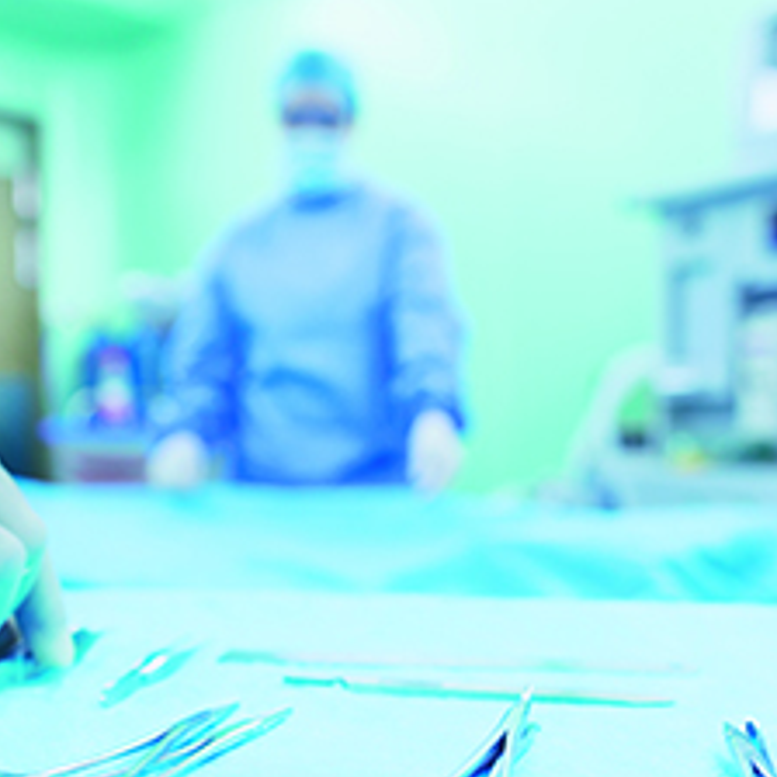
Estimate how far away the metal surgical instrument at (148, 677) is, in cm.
51.6
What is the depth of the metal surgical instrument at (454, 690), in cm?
47.9
